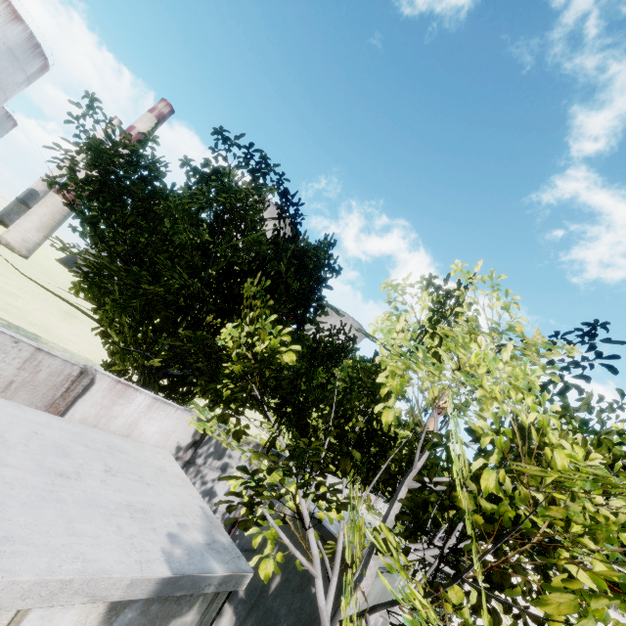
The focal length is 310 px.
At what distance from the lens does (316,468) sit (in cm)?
358

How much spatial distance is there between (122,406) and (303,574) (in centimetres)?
470

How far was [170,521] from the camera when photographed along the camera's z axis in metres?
3.09

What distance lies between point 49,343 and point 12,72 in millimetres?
77891

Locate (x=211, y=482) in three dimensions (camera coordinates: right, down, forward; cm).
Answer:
(-246, 412, 759)

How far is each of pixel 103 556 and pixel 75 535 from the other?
24cm

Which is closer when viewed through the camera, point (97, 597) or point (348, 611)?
point (97, 597)

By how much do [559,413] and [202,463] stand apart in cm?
705

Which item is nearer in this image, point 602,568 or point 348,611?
point 602,568

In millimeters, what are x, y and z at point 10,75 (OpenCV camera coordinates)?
(-59422, -46558, 61438)

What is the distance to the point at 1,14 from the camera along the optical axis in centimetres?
5550

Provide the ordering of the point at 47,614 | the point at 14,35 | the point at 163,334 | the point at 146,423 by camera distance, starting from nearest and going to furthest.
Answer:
the point at 47,614, the point at 146,423, the point at 163,334, the point at 14,35

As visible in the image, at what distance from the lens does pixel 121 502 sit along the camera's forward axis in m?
2.88

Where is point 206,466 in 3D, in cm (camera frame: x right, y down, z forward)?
(-249, 360, 736)

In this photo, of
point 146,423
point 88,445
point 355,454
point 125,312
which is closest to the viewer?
point 88,445

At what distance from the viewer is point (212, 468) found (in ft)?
24.6

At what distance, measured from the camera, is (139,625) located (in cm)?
247

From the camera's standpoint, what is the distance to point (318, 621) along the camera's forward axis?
5543mm

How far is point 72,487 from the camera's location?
8.69ft

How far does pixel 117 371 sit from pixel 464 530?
27.4 ft

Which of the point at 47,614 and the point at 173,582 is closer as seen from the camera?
the point at 47,614

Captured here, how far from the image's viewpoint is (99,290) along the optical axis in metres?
7.64

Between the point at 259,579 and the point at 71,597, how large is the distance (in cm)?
576
